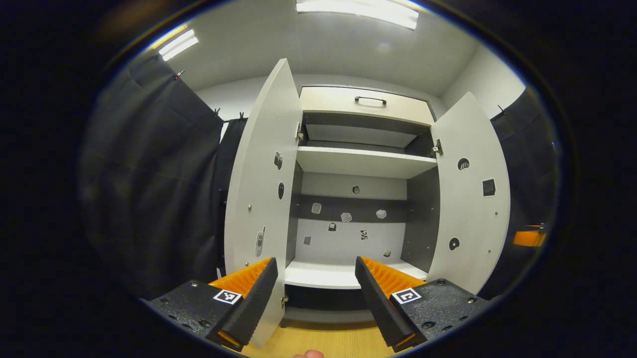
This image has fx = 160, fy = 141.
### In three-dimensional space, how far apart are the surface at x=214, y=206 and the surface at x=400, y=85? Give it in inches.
110

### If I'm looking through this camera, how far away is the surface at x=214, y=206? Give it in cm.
86

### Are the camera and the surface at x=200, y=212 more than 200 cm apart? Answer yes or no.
no

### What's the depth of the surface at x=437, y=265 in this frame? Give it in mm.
305

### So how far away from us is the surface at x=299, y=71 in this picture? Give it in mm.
1819

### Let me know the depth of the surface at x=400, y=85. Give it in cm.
176

